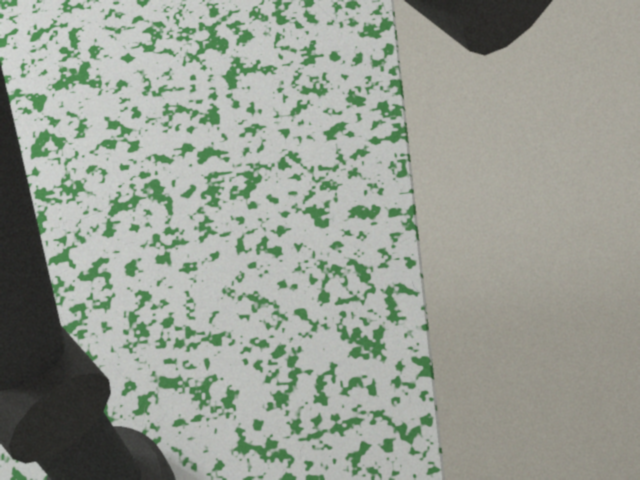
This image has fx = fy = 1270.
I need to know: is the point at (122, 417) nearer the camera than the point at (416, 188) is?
yes
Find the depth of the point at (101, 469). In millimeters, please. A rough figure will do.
The depth of the point at (101, 469) is 711 millimeters.
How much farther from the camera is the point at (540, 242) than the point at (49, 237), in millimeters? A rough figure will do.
The distance from the camera to the point at (540, 242) exceeds that to the point at (49, 237) by 953 millimeters.
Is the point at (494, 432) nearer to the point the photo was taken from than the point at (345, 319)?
no
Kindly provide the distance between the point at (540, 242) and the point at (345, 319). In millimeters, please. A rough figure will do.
The segment joining the point at (540, 242) and the point at (345, 319) has a length of 1057 millimeters.
